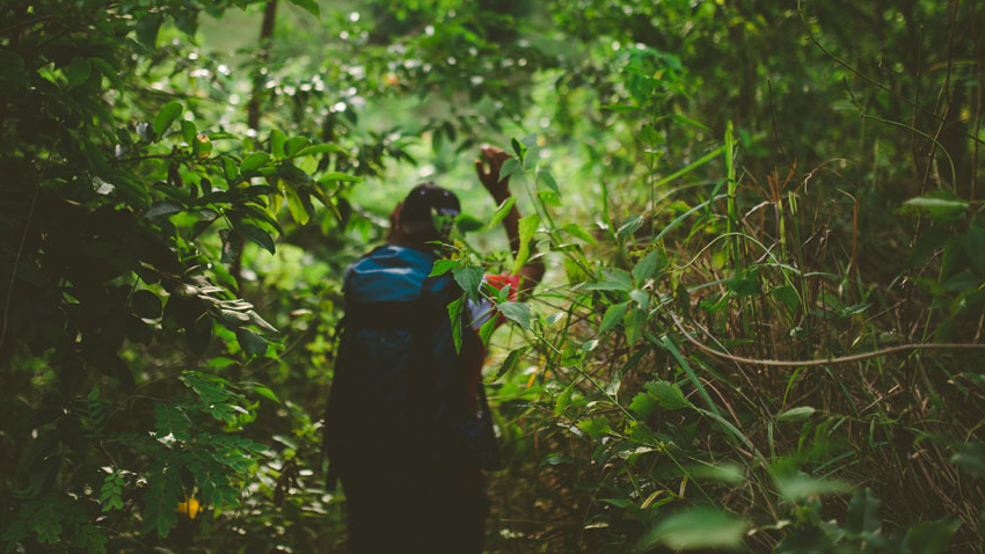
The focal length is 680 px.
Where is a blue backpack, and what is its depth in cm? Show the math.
Location: (405, 376)
Opposite edges: (391, 245), (415, 473)
Apparent span = sqrt((415 - 391)^2 + (473 - 245)^2) = 229 px
Real span: about 60.0 cm
Distance = focal length * real span / apparent span = 680 * 60.0 / 229 = 178.2 cm
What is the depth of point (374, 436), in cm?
179.2
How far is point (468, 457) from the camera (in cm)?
180.0
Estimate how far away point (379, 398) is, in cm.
178.3
